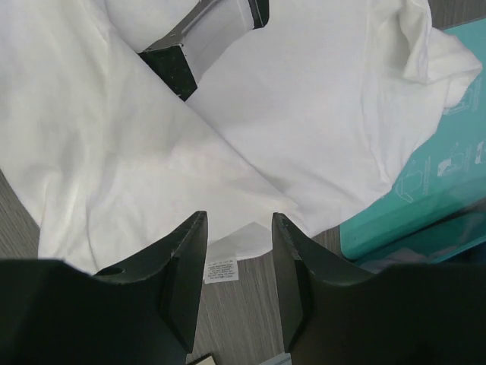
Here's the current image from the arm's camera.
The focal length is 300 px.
Question: To move the cloth @ 108,160 away from the middle of the image, do I slide it right or left?
Answer: Left

Question: Starting from the centre of the picture, which direction leads away from the teal folding board @ 441,180, right or left?
Answer: Left

